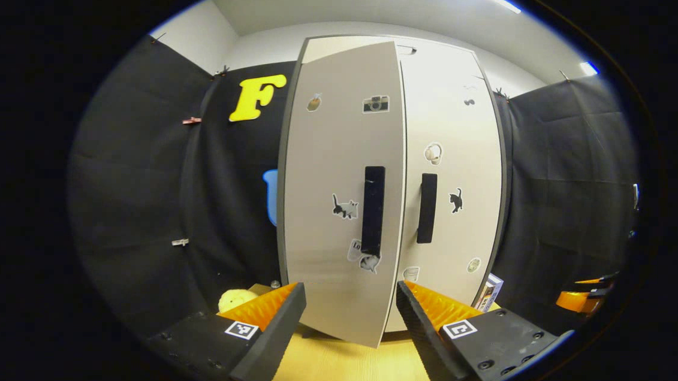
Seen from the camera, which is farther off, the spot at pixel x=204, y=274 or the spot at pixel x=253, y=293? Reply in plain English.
The spot at pixel x=204, y=274 is farther.
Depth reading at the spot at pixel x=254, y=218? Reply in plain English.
I'd say 80.1 centimetres.
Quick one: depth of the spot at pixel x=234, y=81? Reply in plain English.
Somewhere near 81.8 centimetres.
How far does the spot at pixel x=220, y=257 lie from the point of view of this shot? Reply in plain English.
The spot at pixel x=220, y=257 sits about 80.6 centimetres away.
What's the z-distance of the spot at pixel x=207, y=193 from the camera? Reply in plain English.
80.9 centimetres from the camera.
